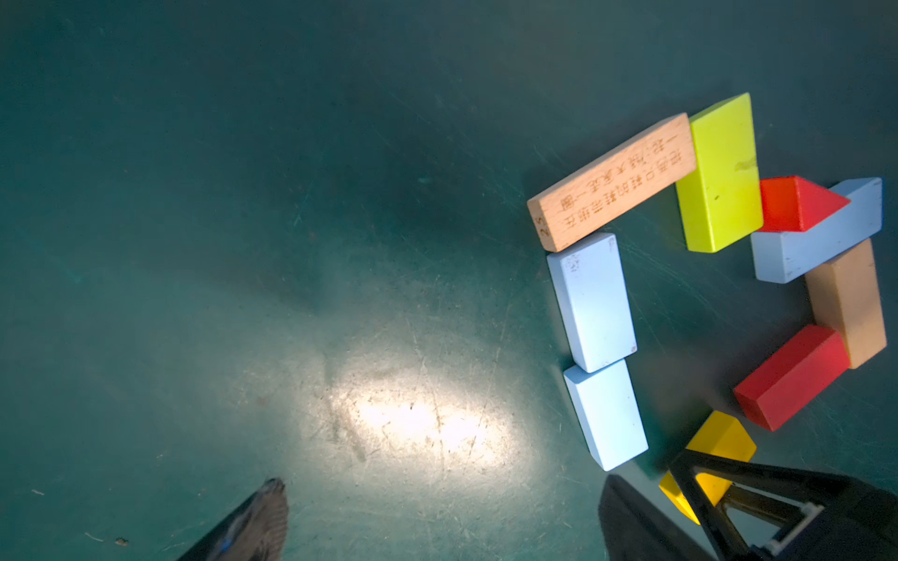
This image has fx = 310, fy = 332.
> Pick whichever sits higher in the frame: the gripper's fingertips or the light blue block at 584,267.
In the frame, the light blue block at 584,267 appears higher than the gripper's fingertips.
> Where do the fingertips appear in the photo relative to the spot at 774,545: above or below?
In the photo, the fingertips are above the spot at 774,545.
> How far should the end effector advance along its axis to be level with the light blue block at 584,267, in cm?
7.4 cm along the approach axis.
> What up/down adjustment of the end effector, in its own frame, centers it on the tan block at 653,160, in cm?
The up/down move of the end effector in its own frame that lines it up with the tan block at 653,160 is 7.4 cm up.
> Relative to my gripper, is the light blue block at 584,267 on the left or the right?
Right, judging by the image.
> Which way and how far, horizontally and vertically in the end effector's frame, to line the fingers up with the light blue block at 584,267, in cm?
The in-plane displacement from the gripper axis to the light blue block at 584,267 amounts to 6.5 cm to the right and 3.1 cm up.
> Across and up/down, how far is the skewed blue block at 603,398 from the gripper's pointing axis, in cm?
Move 8.4 cm to the right and 3.6 cm down.
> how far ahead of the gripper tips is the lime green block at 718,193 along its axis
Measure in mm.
Still 89 mm.
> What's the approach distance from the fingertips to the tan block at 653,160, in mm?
Something like 87 mm.
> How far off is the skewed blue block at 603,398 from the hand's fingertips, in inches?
Estimated at 4.4 in.
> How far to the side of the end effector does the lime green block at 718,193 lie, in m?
Should be 0.129 m to the right.
